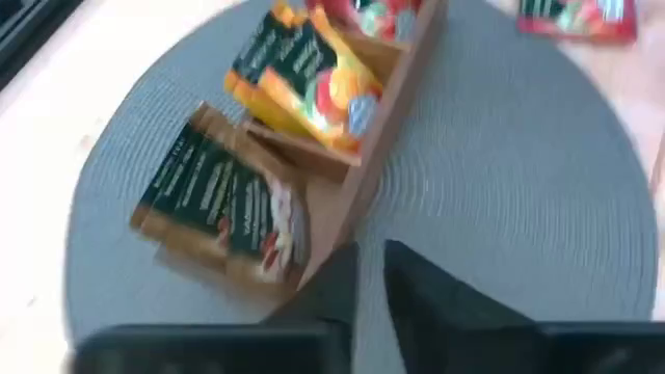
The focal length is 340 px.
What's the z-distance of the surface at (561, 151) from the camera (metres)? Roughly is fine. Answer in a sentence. The surface at (561, 151) sits 0.21 m from the camera.
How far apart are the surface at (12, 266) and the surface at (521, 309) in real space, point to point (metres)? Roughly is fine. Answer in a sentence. Measured in 3D, the distance from the surface at (12, 266) to the surface at (521, 309) is 0.34 m.
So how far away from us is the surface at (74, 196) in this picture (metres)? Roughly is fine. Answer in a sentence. The distance between the camera and the surface at (74, 196) comes out to 0.25 m.
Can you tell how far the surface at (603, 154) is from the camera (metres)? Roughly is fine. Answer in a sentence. Seen from the camera, the surface at (603, 154) lies at a depth of 0.21 m.
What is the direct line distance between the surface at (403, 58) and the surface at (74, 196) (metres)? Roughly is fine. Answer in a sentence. Between the surface at (403, 58) and the surface at (74, 196), the distance is 0.26 m.
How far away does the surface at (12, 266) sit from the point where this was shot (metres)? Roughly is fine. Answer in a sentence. In this image, the depth of the surface at (12, 266) is roughly 0.24 m.
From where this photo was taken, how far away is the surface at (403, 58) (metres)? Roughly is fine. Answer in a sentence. Measured from the camera, the surface at (403, 58) is 0.20 m away.
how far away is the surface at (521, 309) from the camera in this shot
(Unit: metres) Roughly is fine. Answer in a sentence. From where the picture was taken, the surface at (521, 309) is about 0.18 m away.
